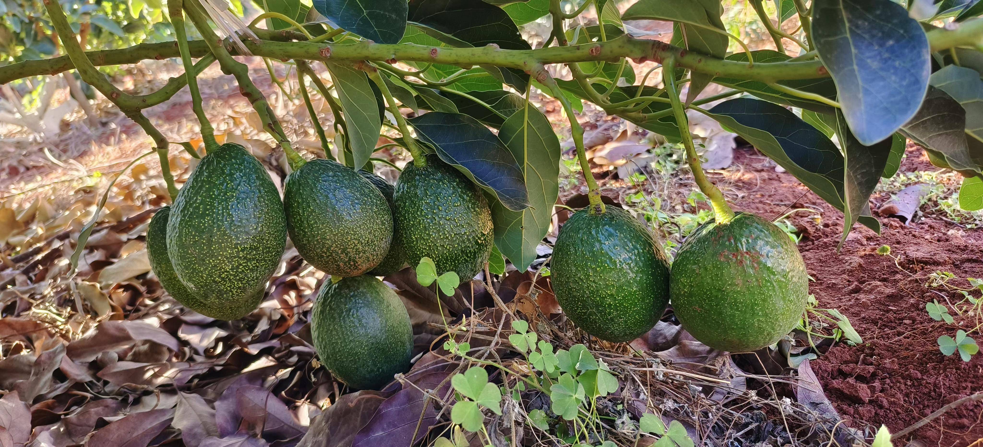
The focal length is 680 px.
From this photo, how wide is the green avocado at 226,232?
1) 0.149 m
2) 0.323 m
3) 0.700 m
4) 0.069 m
4) 0.069 m
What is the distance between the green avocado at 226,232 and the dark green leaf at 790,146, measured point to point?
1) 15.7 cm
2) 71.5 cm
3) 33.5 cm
3) 33.5 cm
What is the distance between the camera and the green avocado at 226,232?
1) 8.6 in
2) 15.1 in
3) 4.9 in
2) 15.1 in
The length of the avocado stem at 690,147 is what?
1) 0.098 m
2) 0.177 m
1) 0.098 m
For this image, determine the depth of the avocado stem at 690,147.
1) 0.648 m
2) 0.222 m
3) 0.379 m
3) 0.379 m
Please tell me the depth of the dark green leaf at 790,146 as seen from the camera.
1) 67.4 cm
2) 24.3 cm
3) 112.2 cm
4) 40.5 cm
4) 40.5 cm
